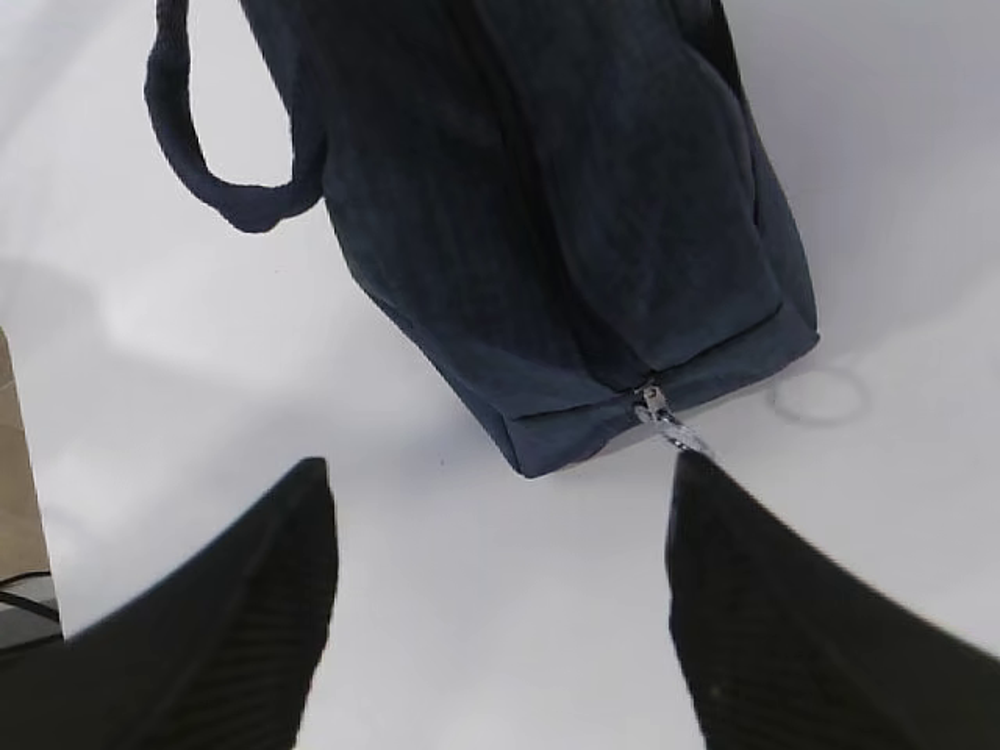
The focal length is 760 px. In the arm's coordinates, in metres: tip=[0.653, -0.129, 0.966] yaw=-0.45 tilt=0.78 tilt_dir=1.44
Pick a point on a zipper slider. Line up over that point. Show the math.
Zipper slider: pixel (653, 410)
Spot straight below the gripper: (636, 555)
Error right in the image ≈ 0.015 m
Error up in the image ≈ 0.044 m
Image right, in the arm's axes = (cos(yaw), sin(yaw)) = (cos(-0.45), sin(-0.45)) = (0.900, -0.435)
Image up, in the arm's axes = (-sin(yaw), cos(yaw)) = (0.435, 0.900)
Move = error right · image right + error up · image up = 0.015 · (0.900, -0.435) + 0.044 · (0.435, 0.900) = (0.033, 0.033) m
Goal = tip + move = (0.653, -0.129) + (0.033, 0.033) = (0.686, -0.096) m
Distance to move = √(0.033² + 0.033²) = 0.047 m
Lined up already (within 0.02 m)? 0.047 ≥ 0.02, so no
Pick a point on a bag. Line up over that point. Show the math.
Bag: pixel (542, 175)
Spot straight below the gripper: (636, 555)
Error right in the image ≈ 0.002 m
Error up in the image ≈ 0.079 m
Image right, in the arm's axes = (cos(yaw), sin(yaw)) = (cos(-0.45), sin(-0.45)) = (0.900, -0.435)
Image up, in the arm's axes = (-sin(yaw), cos(yaw)) = (0.435, 0.900)
Move = error right · image right + error up · image up = 0.002 · (0.900, -0.435) + 0.079 · (0.435, 0.900) = (0.036, 0.070) m
Goal = tip + move = (0.653, -0.129) + (0.036, 0.070) = (0.689, -0.059) m
Distance to move = √(0.036² + 0.070²) = 0.079 m
Lined up already (within 0.02 m)? 0.079 ≥ 0.02, so no
